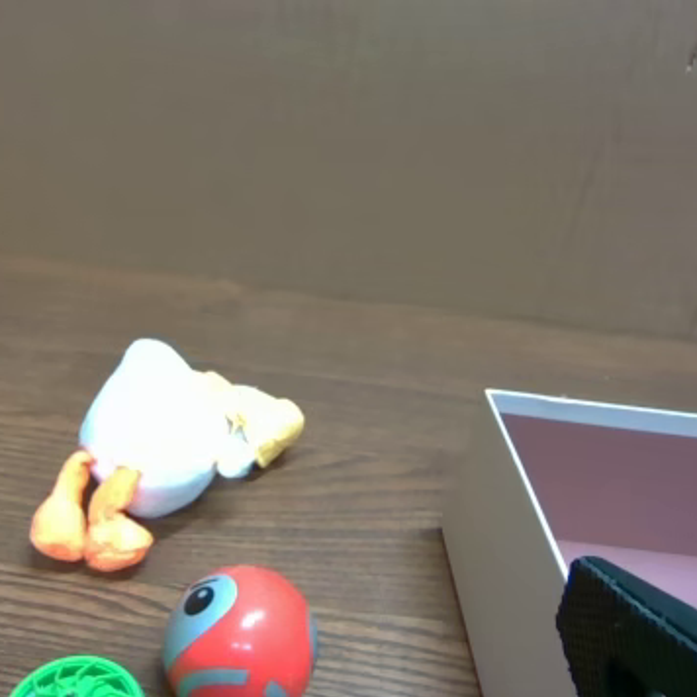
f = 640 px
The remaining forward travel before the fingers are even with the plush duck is 19.8 cm.
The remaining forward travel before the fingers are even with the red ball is 8.1 cm.
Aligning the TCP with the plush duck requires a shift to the left.
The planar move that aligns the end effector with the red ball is 0.5 cm to the left and 11.4 cm down.
